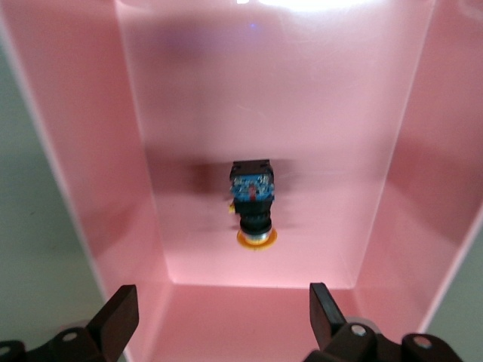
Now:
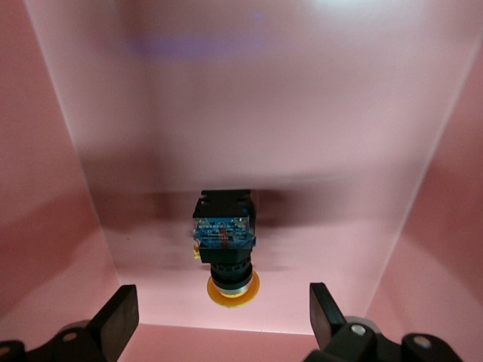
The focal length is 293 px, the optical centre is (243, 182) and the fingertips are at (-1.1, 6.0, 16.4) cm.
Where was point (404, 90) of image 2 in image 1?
[375, 81]
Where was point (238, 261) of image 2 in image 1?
[262, 211]
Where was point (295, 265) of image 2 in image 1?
[304, 222]
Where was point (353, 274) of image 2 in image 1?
[349, 227]
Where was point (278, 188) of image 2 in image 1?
[290, 158]
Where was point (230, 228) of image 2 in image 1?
[257, 184]
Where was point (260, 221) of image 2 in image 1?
[277, 184]
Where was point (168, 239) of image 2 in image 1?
[206, 204]
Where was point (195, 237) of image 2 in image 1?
[231, 193]
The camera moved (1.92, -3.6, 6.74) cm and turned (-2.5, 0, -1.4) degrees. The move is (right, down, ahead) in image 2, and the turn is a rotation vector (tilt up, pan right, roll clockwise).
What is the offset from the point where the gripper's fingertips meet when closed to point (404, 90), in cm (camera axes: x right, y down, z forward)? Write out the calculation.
Match in image 1: (375, 81)
Lens distortion: small
Corrected for the turn = (375, 81) rotated by (2.5, 0, 1.4) degrees = (380, 70)
Parallax in x = 380 - 404 = -24 px
Pixels from centre = 380 - 243 = 137 px
Depth = (focal length * move right - pixels from centre * move ahead) / parallax = (293 * 1.92 - 137 * 6.74) / (-24) = (562.56 - 923.38) / (-24) = -360.82 / (-24) = 15.0 cm
Right of the camera ≈ 8.4 cm
Down from the camera ≈ -4.7 cm
Offset = (right, down, depth) - fingertips = (8.4, -4.7, 15.0) - (-1.1, 6.0, 16.4) = (9.5, -10.7, -1.4) cm
Between the fingers? no
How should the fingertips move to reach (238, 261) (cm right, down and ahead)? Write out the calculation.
Match in image 1: (262, 211)
Lens distortion: small
Corrected for the turn = (262, 211) rotated by (2.5, 0, 1.4) degrees = (261, 199)
Parallax in y = 199 - 261 = -62 px
Pixels from centre = 199 - 182 = 17 px
Depth = (focal length * move down - pixels from centre * move ahead) / parallax = (293 * (-3.6) - 17 * 6.74) / (-62) = (-1054.8 - 114.58) / (-62) = -1169.38 / (-62) = 18.9 cm
Right of the camera = (x - centre x) * depth / focal length = (238 - 243) * 18.9 / 293 = -0.3 cm
Down from the camera = (y - centre y) * depth / focal length = (261 - 182) * 18.9 / 293 = 5.1 cm
Offset = (right, down, depth) - fingertips = (-0.3, 5.1, 18.9) - (-1.1, 6.0, 16.4) = (0.8, -0.9, 2.5) cm
Between the fingers? no
